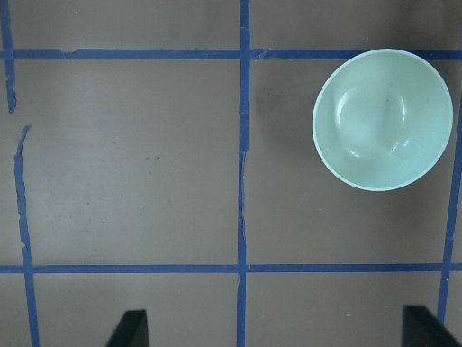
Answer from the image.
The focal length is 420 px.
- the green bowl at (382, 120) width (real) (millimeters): 133
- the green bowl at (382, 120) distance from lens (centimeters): 45
